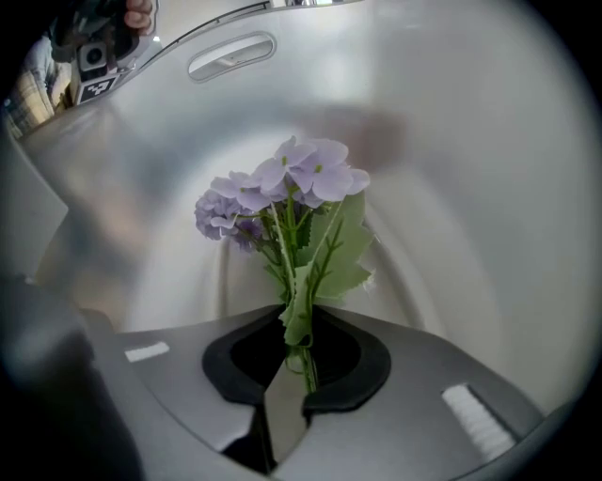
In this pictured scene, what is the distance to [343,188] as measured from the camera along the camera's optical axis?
0.292 feet

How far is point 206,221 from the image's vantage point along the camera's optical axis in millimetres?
107

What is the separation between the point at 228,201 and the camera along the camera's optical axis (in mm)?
104

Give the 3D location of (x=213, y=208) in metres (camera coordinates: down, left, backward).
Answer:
(-0.023, 0.073, -0.105)

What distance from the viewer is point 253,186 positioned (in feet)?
0.32

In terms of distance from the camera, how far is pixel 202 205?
0.11 m

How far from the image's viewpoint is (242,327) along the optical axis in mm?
65

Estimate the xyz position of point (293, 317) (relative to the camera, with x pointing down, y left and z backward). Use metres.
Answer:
(0.054, 0.006, -0.085)

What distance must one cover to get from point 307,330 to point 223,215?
0.11m

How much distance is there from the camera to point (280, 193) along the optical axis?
94mm

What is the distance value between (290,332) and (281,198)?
9.2 cm

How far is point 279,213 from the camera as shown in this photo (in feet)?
0.32

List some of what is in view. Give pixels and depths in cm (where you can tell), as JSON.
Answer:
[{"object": "basket wall", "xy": [452, 187]}, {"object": "flowers", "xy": [281, 187], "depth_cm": 9.4}]
